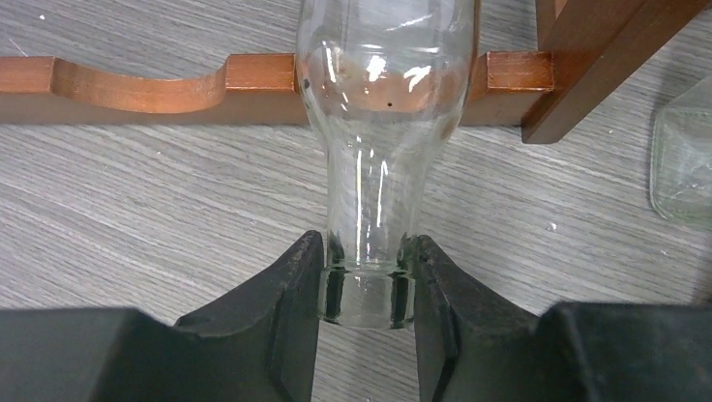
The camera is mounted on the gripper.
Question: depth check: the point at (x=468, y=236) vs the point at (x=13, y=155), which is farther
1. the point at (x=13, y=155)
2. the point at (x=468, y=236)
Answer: 1

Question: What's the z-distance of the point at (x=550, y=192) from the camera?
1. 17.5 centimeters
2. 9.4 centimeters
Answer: 1

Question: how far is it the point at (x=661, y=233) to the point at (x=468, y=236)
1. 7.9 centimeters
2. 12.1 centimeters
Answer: 1

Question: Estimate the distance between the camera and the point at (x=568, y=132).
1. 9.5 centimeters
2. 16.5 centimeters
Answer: 2

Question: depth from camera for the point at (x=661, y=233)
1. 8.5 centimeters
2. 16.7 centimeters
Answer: 2

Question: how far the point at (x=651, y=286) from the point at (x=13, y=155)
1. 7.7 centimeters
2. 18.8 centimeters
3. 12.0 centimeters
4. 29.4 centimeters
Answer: 4

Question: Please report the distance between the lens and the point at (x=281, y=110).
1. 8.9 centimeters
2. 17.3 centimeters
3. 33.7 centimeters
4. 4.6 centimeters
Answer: 2

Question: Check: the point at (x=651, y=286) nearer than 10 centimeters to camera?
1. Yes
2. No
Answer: 2

